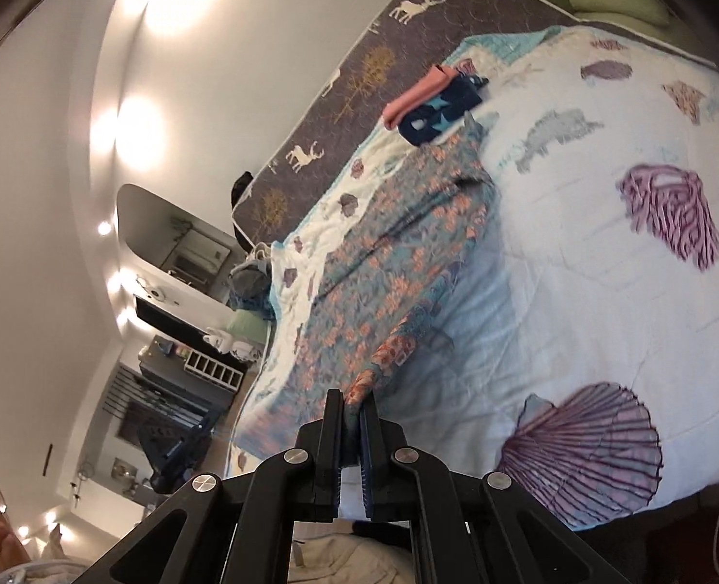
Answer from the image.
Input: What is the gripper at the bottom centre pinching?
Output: A floral cloth
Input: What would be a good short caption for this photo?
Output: Gripper holding floral fabric on a bed
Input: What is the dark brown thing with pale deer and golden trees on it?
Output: It looks like a quilted bed cover or mattress cover.
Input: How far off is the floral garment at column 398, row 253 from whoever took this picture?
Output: About 38cm.
